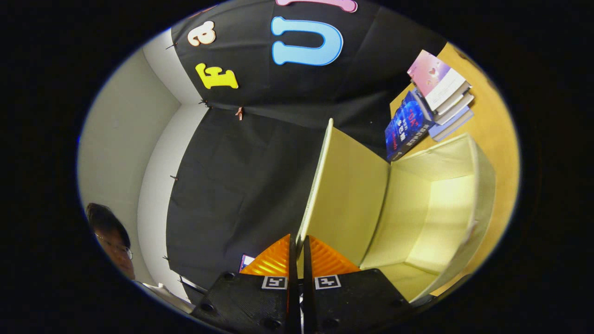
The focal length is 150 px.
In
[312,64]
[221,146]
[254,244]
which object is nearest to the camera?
[312,64]

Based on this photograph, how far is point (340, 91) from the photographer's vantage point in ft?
2.364

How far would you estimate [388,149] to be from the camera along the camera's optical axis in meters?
0.554

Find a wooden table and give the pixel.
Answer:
(498, 135)

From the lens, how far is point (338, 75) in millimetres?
601

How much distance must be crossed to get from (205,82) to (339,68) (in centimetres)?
93.7

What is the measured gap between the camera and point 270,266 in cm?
8.0

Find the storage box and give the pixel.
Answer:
[445, 203]

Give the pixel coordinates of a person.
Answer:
[112,241]

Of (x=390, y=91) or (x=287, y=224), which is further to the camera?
(x=287, y=224)

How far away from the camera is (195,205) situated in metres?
0.894

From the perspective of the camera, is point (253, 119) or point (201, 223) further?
point (253, 119)

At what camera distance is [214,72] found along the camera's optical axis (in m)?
0.653

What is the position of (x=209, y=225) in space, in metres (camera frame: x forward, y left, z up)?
(0.864, 0.647, -0.424)

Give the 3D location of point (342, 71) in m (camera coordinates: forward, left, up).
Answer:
(0.562, -0.198, 0.563)

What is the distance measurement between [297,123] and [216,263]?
1333mm

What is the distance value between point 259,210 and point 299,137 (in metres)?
0.623

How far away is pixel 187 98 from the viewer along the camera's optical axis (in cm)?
110.6

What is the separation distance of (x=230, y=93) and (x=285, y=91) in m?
0.436

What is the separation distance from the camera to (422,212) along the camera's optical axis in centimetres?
26.2
